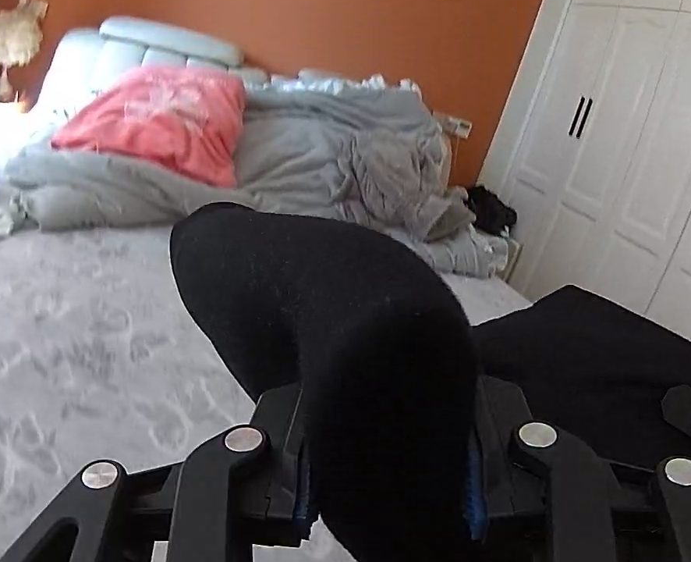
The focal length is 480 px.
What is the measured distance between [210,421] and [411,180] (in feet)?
3.745

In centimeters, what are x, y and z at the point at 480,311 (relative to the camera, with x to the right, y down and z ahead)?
(38.5, 9.3, 135.7)

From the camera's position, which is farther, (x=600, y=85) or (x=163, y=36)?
(x=600, y=85)

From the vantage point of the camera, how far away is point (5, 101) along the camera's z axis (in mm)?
1591

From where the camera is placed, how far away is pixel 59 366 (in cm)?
62.1

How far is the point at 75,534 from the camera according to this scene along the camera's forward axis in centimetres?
6.5

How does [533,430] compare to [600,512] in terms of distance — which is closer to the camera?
[600,512]

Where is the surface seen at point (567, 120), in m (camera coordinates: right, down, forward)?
(1.148, -0.820, 2.223)

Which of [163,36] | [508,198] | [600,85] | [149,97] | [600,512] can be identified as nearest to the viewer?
[600,512]

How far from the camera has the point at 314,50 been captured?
206.4 centimetres

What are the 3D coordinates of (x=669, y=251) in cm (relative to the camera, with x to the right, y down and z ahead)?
(129.8, -8.7, 163.2)

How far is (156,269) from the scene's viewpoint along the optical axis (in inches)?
39.09

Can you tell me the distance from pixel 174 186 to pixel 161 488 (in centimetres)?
120.5

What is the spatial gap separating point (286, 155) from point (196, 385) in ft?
3.473

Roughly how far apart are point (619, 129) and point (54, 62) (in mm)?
2492

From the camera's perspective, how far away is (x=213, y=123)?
1.370 metres

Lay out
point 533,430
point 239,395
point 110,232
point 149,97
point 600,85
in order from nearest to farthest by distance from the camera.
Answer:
1. point 533,430
2. point 239,395
3. point 110,232
4. point 149,97
5. point 600,85

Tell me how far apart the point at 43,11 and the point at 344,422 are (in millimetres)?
2405

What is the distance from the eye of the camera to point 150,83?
1.415 m

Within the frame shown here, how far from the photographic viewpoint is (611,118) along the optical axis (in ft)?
6.395

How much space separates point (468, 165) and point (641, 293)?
1.242 metres

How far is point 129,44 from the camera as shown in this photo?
1626 millimetres

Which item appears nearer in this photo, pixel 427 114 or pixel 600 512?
pixel 600 512
